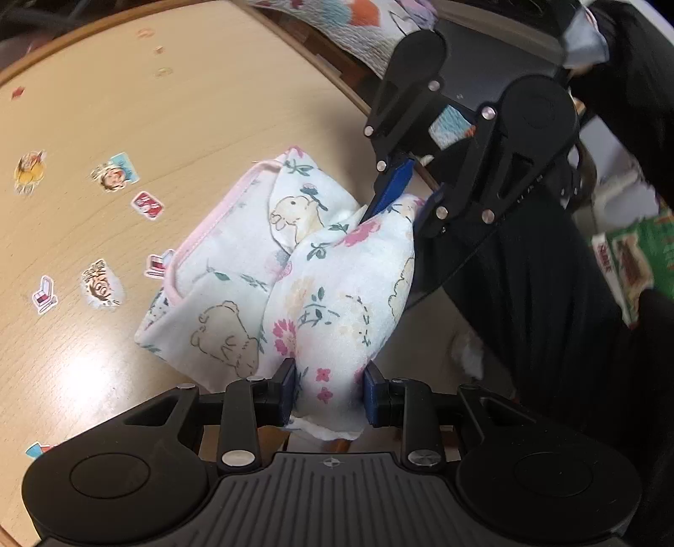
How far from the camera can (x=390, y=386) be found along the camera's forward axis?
0.10 metres

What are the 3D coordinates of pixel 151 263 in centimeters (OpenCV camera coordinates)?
(-10.0, -1.6, 15.3)

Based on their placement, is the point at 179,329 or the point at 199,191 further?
the point at 199,191

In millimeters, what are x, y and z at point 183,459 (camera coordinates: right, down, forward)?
(-31, 35, 54)

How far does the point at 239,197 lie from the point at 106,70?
6.96 inches

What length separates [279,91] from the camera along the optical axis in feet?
0.80

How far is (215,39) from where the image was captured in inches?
8.74

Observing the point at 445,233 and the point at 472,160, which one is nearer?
the point at 472,160

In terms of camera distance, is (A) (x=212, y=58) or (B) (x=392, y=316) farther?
(A) (x=212, y=58)

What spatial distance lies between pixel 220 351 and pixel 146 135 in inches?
6.05

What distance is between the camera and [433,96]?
14.2cm

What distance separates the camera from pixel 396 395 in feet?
0.33

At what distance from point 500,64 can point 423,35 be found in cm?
5.2

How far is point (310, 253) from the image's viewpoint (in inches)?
6.53

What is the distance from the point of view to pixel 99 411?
0.12 metres

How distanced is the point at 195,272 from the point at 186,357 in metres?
0.05

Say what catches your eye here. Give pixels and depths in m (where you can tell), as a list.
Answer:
- floral cloth [236, 269]: 0.172 m
- round table [105, 118]: 0.152 m
- dark sleeve [547, 274]
- printed quilt [354, 21]: 0.606 m

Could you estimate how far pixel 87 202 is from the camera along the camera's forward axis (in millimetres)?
139
